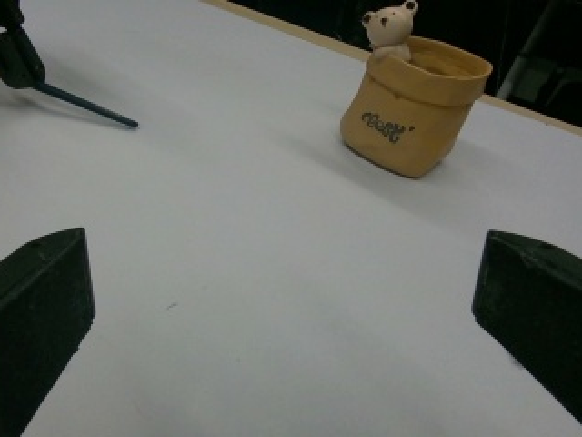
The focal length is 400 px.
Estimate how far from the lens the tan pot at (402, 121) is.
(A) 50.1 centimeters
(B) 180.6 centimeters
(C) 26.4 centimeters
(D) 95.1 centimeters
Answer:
(C)
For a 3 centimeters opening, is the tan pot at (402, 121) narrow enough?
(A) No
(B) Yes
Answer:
(A)
